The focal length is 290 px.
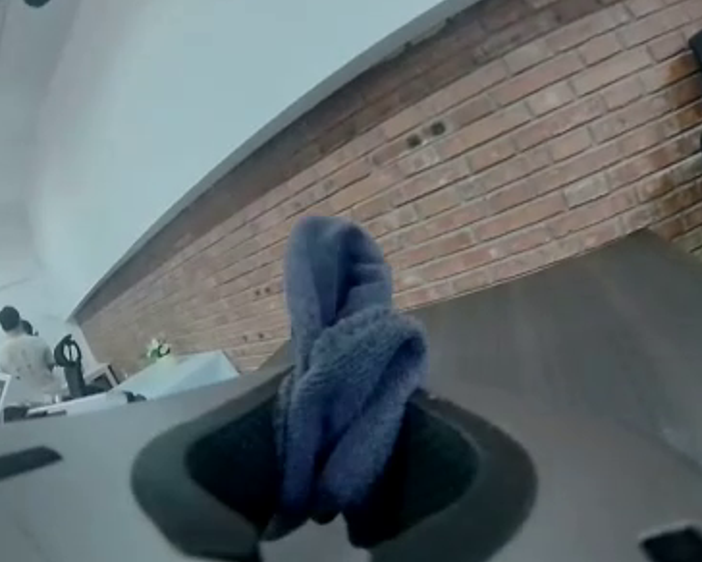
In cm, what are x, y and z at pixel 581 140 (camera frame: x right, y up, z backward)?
(54.9, 30.4, -53.2)

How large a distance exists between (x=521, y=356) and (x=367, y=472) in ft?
1.621

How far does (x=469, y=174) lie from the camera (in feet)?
2.205

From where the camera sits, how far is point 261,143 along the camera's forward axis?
0.813 m

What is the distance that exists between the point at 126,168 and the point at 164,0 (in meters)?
0.743

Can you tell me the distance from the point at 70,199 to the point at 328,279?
7.999ft

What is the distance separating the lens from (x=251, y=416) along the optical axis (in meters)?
0.075

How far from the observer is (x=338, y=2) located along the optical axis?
48.5 centimetres

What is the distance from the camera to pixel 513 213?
665 mm

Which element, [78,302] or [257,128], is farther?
[78,302]

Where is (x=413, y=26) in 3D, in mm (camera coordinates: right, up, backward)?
(147, 545, -479)

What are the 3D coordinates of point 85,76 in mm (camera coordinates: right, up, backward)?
(-1460, 1048, -974)

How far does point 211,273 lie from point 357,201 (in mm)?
787

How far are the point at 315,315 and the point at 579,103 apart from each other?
0.788 m

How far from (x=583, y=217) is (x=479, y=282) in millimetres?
315

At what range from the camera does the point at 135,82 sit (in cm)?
83.3

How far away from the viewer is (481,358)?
0.527 metres

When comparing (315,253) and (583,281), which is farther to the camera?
(583,281)

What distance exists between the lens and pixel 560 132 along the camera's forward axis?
54.5 cm

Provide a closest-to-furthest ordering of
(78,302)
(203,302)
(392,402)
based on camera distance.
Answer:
(392,402) → (203,302) → (78,302)

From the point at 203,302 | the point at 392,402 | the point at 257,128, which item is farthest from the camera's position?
the point at 203,302

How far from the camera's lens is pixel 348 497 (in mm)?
81

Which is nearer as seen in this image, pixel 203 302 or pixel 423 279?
pixel 423 279
